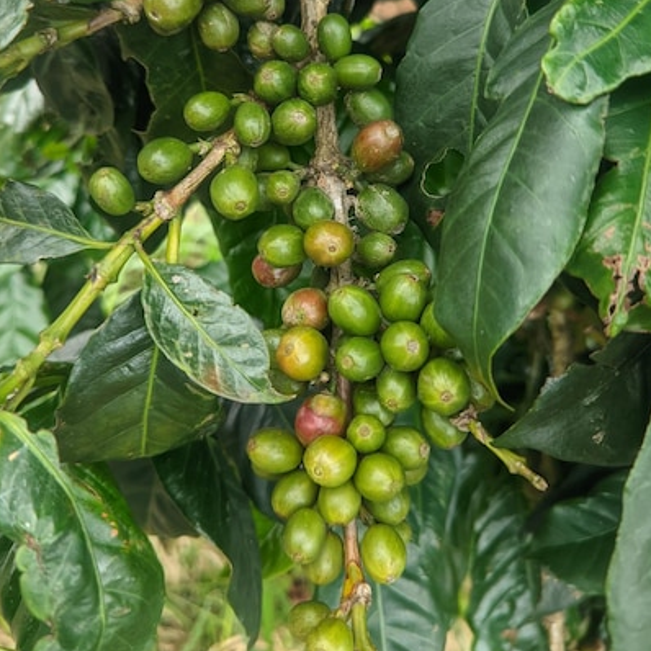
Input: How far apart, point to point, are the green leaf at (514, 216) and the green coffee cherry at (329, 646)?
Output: 12.0 cm
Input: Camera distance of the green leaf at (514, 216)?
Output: 31.7 cm
